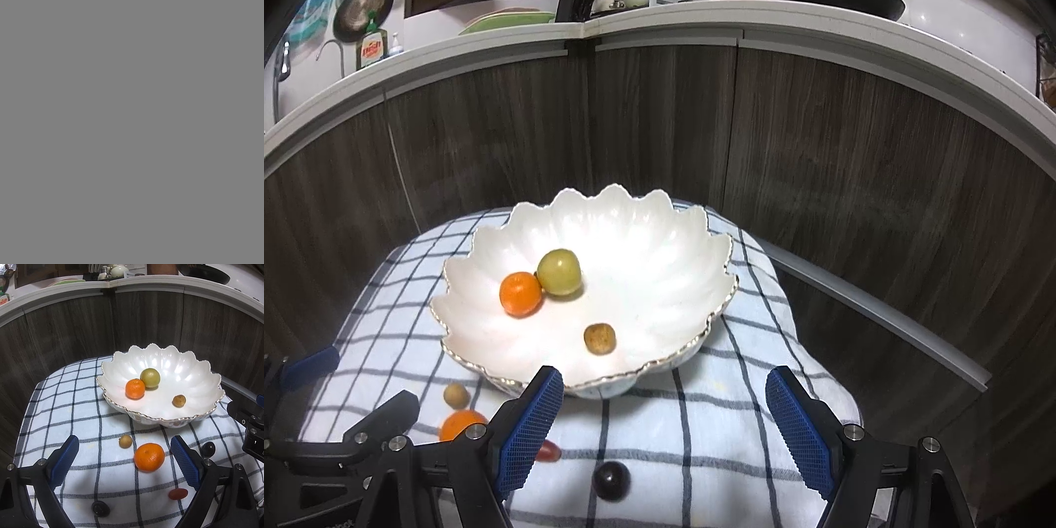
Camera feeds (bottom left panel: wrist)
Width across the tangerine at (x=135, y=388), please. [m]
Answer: Looks like 0.044 meters.
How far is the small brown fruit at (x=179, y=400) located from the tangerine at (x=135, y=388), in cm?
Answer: Estimated: 9.7 centimeters.
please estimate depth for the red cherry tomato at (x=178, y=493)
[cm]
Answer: The depth is 13.1 centimeters.
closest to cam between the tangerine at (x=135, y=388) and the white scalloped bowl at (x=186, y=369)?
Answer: The closer one is the tangerine.
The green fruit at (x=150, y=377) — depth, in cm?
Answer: It's about 27.5 centimeters away.
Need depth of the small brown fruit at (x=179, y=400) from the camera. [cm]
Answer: About 24.3 centimeters.
